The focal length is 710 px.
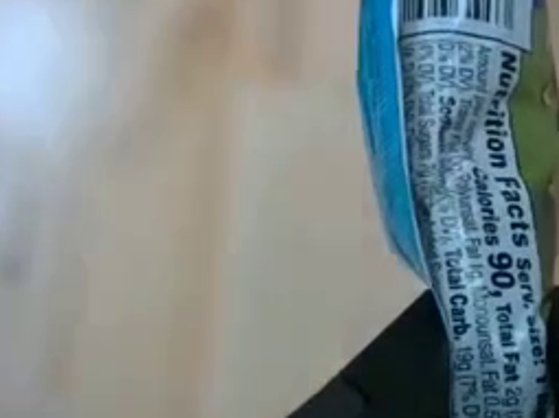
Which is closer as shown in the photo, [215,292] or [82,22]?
[215,292]

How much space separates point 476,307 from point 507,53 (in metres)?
0.03

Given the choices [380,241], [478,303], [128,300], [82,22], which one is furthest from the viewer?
[82,22]

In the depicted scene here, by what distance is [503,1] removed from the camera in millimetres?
86

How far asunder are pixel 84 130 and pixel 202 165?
6.1cm

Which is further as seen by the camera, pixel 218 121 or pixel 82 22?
pixel 82 22

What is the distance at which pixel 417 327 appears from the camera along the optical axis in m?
0.09

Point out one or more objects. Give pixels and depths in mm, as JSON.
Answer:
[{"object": "bar", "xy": [465, 62], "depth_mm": 86}]

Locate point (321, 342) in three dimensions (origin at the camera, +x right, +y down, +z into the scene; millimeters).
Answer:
(11, 34, 181)

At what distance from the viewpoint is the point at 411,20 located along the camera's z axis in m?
0.09

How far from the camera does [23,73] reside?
30.5 cm

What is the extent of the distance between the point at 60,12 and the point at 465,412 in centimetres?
26.9

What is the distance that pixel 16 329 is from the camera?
9.79 inches

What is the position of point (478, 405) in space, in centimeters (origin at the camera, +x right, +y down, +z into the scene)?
(2.4, 2.4, 8.3)

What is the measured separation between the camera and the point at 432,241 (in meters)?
0.09

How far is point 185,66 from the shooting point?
9.86 inches

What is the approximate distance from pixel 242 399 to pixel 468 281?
11.5cm

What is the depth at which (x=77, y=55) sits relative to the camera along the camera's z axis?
0.29 m
